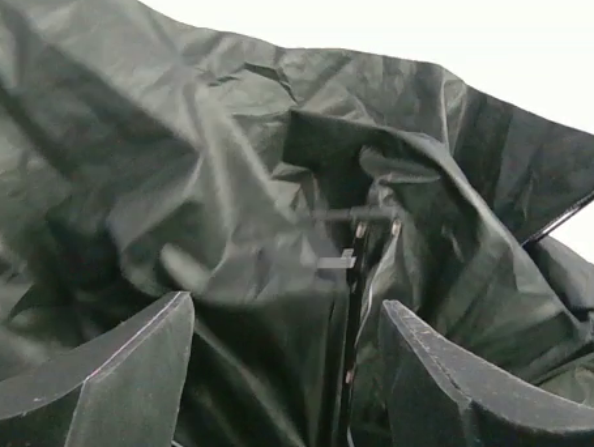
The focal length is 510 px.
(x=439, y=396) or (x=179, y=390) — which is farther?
(x=179, y=390)

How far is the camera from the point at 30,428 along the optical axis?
6.2cm

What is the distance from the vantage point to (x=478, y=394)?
0.249ft

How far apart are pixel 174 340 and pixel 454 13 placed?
0.634 metres

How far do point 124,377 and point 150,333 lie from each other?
0.055ft

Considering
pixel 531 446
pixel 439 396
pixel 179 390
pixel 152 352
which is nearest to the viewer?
pixel 531 446

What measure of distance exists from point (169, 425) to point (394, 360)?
5.7 cm

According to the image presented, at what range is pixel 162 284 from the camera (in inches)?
8.46

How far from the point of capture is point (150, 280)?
0.216 metres

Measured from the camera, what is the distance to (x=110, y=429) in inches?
3.40

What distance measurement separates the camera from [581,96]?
636 millimetres

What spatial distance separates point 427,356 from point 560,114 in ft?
2.152

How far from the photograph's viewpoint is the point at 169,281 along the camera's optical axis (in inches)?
8.38

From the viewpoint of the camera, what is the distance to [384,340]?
5.20 inches

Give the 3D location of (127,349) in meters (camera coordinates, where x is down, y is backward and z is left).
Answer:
(0.025, -0.098, 0.033)

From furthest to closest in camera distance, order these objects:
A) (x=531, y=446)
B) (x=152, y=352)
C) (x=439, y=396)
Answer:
(x=152, y=352) → (x=439, y=396) → (x=531, y=446)

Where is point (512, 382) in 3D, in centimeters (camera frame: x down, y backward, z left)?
(2.7, -8.4, -3.6)

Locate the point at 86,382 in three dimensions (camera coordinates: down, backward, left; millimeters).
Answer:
(26, -81, 34)

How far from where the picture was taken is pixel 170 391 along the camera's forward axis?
124 mm

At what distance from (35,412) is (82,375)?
1.9 cm

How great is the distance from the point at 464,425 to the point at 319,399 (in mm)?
161

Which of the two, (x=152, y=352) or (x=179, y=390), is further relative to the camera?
(x=179, y=390)
